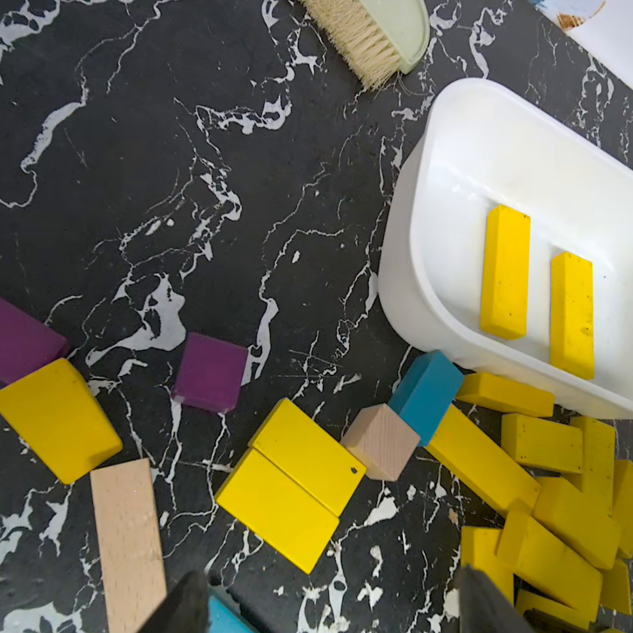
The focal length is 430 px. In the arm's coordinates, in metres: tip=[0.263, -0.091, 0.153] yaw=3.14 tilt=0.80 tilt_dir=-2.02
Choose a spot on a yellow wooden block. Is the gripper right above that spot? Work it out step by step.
Yellow wooden block: at (262, 497)
Going straight down, the gripper lands at: (225, 519)
Gap right in the image ≈ 0.015 m
Gap up in the image ≈ 0.010 m
Image right, in the arm's axes = (cos(yaw), sin(yaw)) = (cos(3.14), sin(3.14)) = (-1.000, 0.002)
Image up, in the arm's axes = (-sin(yaw), cos(yaw)) = (-0.002, -1.000)
Move = gap right · image right + gap up · image up = 0.015 · (-1.000, 0.002) + 0.010 · (-0.002, -1.000) = (-0.015, -0.010) m
Goal = tip + move = (0.263, -0.091) + (-0.015, -0.010) = (0.248, -0.101) m
Length of the move = √((-0.015)² + (-0.010)²) = 0.018 m
Lined up (within 0.02 m)? 0.018 < 0.02, so yes
